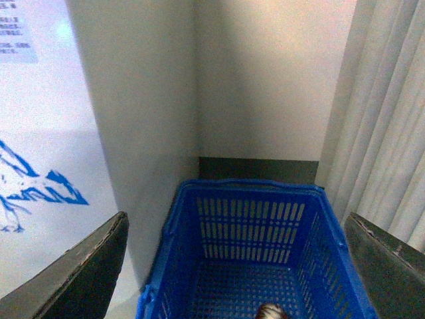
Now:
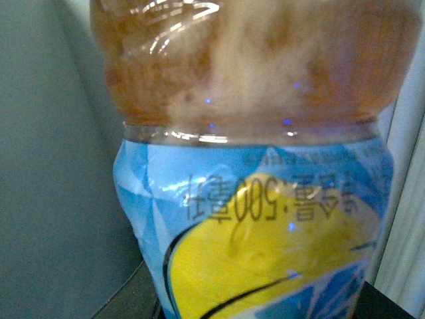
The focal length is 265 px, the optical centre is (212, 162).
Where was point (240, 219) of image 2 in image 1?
out of view
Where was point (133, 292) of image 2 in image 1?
on the gripper
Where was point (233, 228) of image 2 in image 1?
out of view
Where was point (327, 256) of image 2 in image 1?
out of view
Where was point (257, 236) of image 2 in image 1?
out of view
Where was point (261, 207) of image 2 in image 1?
out of view
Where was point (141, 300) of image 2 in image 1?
on the gripper
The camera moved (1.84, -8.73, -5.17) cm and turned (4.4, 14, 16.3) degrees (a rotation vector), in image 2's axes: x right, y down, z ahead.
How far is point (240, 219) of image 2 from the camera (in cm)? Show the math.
Same point in image 1: out of view, so can't triangulate
Estimated depth ≈ 11.5 cm
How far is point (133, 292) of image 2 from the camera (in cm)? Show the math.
Same point in image 1: it moves with the camera, so can't triangulate
Estimated depth ≈ 7.0 cm
